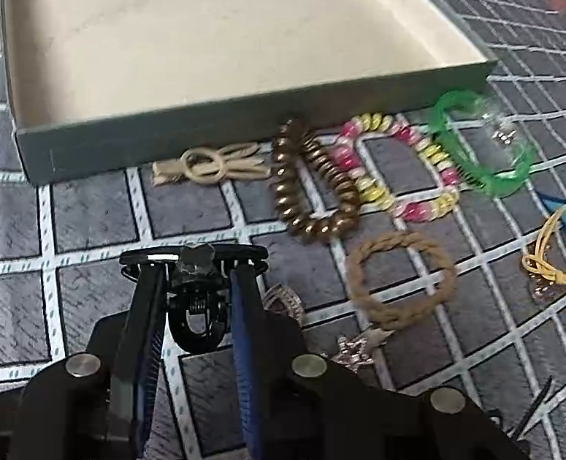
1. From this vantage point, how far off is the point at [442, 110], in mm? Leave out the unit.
255
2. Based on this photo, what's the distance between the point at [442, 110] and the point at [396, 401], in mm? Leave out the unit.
218
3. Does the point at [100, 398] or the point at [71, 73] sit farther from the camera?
point at [71, 73]
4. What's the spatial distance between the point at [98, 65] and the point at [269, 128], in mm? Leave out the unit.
96
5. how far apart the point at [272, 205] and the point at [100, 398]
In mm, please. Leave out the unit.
135
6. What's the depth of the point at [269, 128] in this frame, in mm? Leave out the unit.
207
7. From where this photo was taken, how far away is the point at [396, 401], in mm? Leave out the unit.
77
